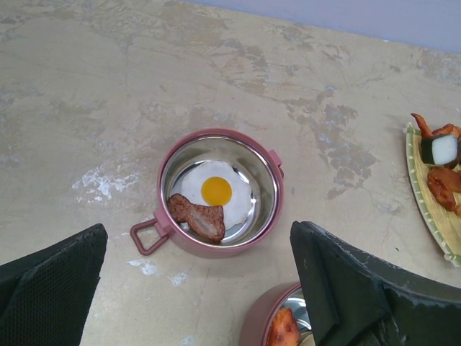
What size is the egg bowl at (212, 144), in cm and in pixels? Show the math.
Actual size ~ 15.5 cm
Edge pixels: (191, 252), (245, 134)
Size in the image = sqrt((245 - 191)**2 + (252 - 134)**2) = 130 px
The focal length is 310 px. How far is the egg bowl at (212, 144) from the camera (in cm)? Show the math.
Depth = focal length * actual size / size in the image = 310 * 15.5 / 130 = 37.0 cm
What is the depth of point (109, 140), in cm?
40.8
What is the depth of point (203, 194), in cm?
39.3
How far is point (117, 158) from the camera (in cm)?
40.1
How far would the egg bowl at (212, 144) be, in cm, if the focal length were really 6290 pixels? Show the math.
Depth = focal length * actual size / size in the image = 6290 * 15.5 / 130 = 750.0 cm
